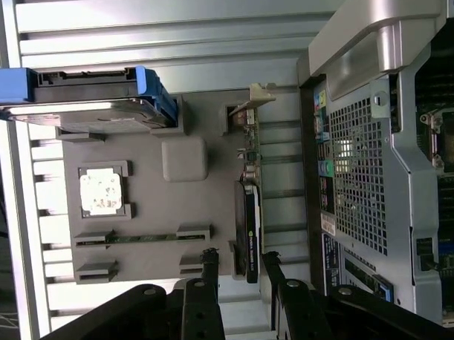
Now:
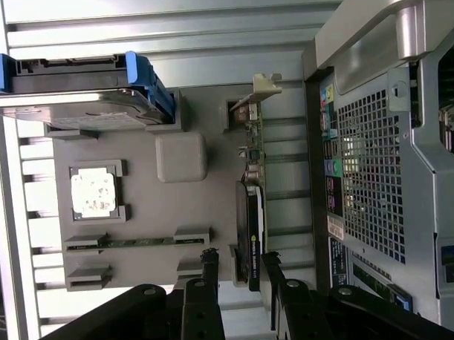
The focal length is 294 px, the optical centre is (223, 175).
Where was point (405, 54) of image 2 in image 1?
[385, 67]
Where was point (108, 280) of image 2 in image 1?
[115, 274]
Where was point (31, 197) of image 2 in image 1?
[42, 196]
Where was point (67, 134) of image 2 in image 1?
[77, 137]
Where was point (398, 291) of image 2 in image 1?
[381, 280]
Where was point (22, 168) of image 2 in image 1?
[33, 169]
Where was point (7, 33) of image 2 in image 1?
[20, 42]
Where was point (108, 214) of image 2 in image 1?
[114, 212]
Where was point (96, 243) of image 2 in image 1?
[103, 239]
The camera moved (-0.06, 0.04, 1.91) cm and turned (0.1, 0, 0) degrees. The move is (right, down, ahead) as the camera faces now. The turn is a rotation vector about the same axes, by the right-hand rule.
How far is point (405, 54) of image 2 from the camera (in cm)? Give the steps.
Match in image 1: (385, 67)
Lens distortion: small
With the camera's turn undone = (385, 67) rotated by (-0.1, 0, 0) degrees = (385, 68)
Disparity in x = 385 - 405 = -20 px
Pixels from centre = 385 - 223 = 162 px
Depth = (focal length * move right - pixels from centre * move ahead) / disparity = (294 * (-0.06) - 162 * 1.91) / (-20) = (-17.64 - 309.42) / (-20) = -327.06 / (-20) = 16.4 cm
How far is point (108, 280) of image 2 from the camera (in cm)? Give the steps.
Match in image 1: (115, 274)
Lens distortion: small
With the camera's turn undone = (115, 274) rotated by (-0.1, 0, 0) degrees = (115, 275)
Disparity in x = 115 - 108 = 7 px, too small to triangulate
Depth: about 30.7 cm
